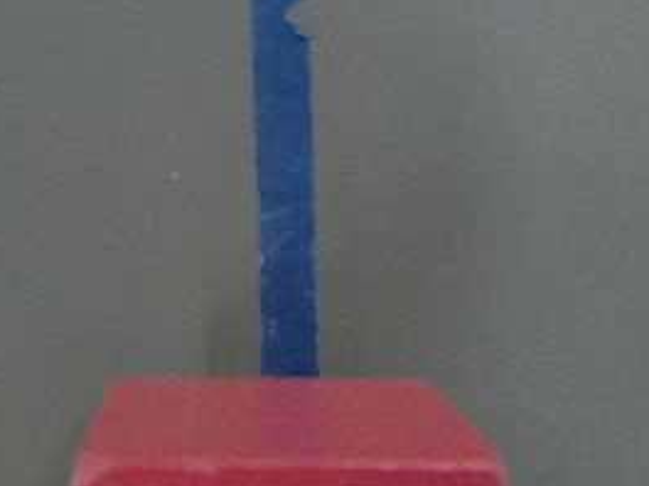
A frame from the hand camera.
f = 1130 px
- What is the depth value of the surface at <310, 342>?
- About 7.7 in
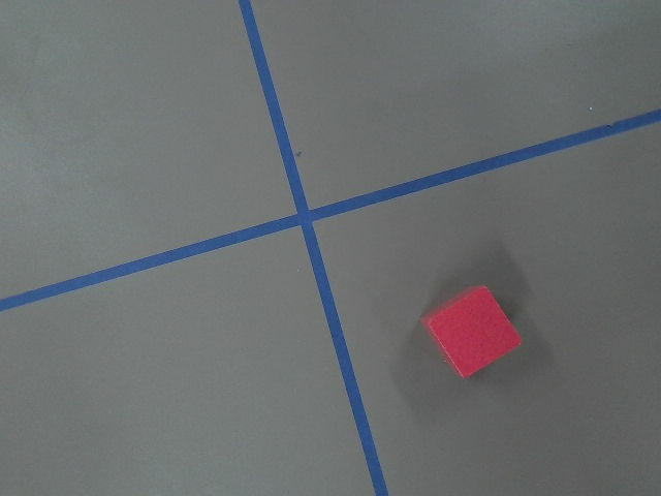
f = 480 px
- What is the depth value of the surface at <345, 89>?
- About 16.5 in
